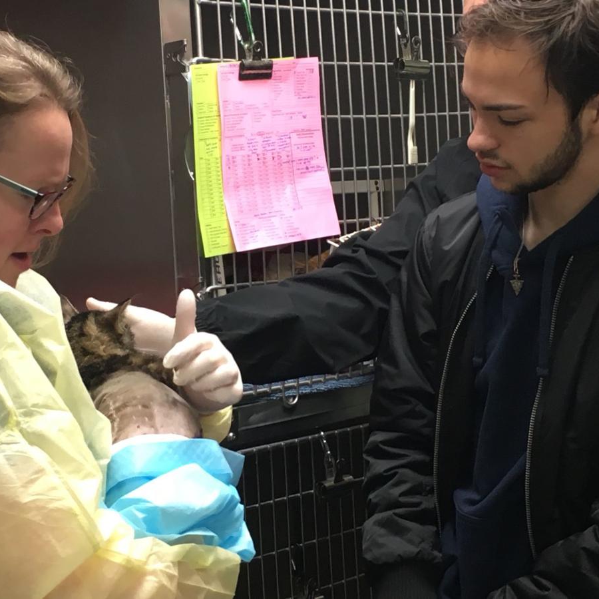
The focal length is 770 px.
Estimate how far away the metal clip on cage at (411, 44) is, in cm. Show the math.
Edges: (403, 10), (401, 79)
Physical size ≈ 14.1 cm
Size in the image = √((403 − 401)² + (79 − 10)²) = 69 px
Distance from the camera = focal length × physical size / size in the image = 770 × 14.1 / 69 = 157.3 cm
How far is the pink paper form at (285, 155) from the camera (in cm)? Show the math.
Edges: (276, 59), (299, 242)
Physical size ≈ 32.8 cm
Size in the image = √((299 − 276)² + (242 − 59)²) = 184 px
Distance from the camera = focal length × physical size / size in the image = 770 × 32.8 / 184 = 137.3 cm
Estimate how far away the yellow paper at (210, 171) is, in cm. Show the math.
Edges: (201, 63), (217, 256)
Physical size ≈ 32.2 cm
Size in the image = √((217 − 201)² + (256 − 63)²) = 194 px
Distance from the camera = focal length × physical size / size in the image = 770 × 32.2 / 194 = 127.8 cm
